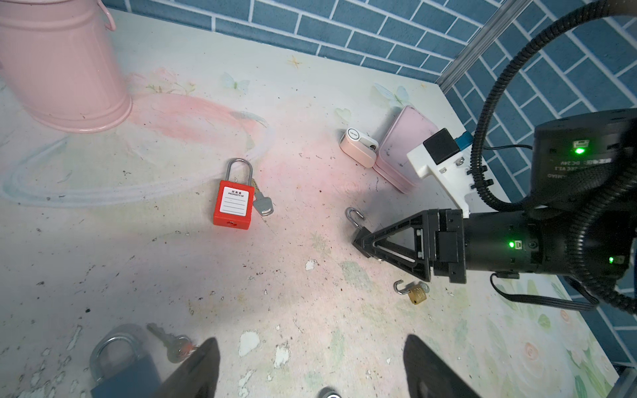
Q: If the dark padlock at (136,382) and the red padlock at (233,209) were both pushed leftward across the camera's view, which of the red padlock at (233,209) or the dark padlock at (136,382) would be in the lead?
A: the dark padlock
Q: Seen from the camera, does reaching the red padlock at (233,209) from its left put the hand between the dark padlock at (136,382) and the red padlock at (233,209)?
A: yes
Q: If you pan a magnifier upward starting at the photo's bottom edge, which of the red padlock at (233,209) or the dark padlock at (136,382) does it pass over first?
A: the dark padlock
